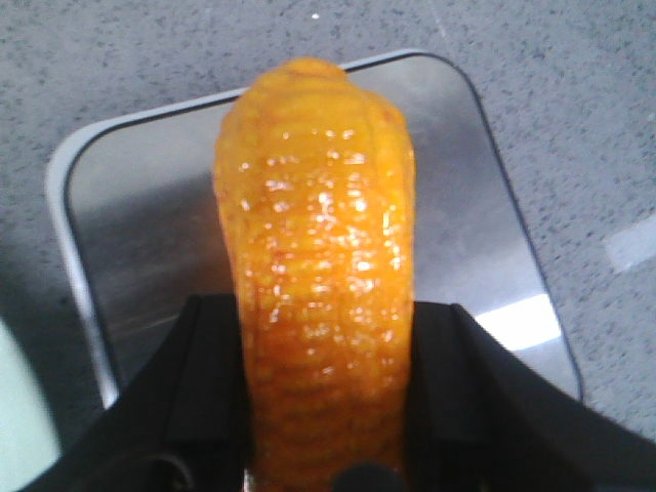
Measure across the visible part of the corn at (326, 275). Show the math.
True span ≈ 3.5 cm
Endpoints: (233, 275), (411, 275)
Span in pixels = 411 - 233 = 178 px
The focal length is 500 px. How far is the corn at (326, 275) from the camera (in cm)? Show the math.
Distance = focal length · true span / span in pixels = 500 · 3.5 / 178 = 9.8 cm
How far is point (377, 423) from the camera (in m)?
0.09
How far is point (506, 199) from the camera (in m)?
0.17
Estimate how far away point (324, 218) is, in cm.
9.0
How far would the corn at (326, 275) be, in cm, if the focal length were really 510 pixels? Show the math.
Distance = focal length · true span / span in pixels = 510 · 3.5 / 178 = 10.0 cm
